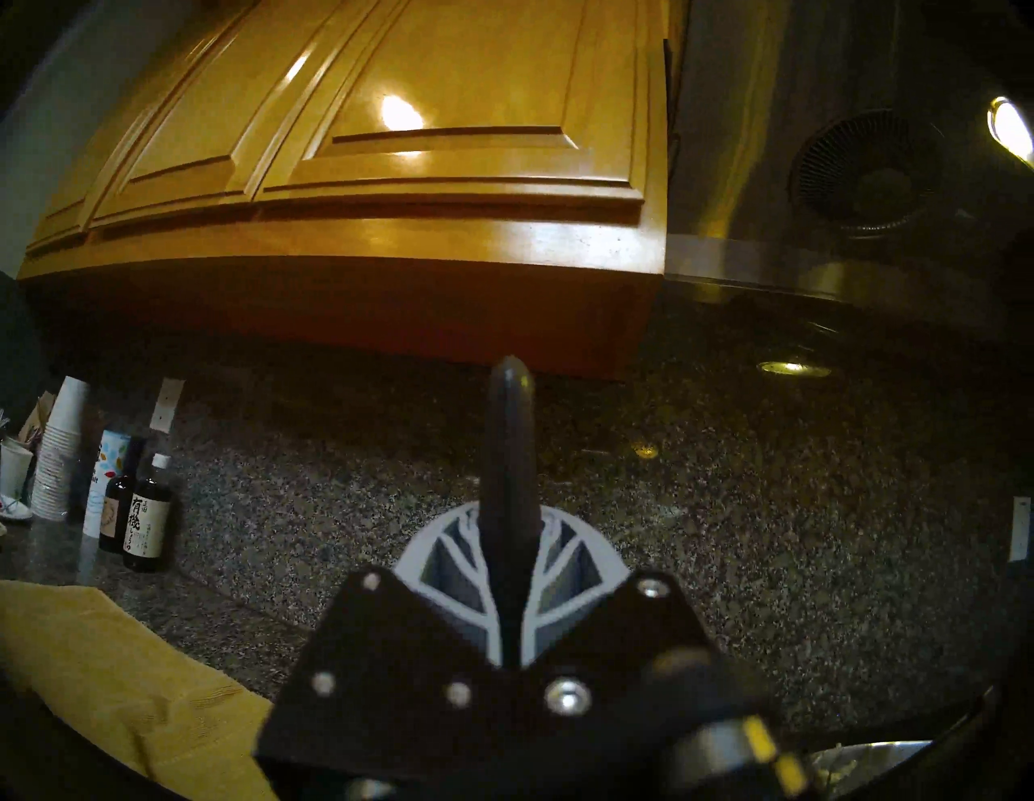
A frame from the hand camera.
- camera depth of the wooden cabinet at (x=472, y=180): 13.6 inches
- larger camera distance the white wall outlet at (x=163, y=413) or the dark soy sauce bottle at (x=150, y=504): the white wall outlet
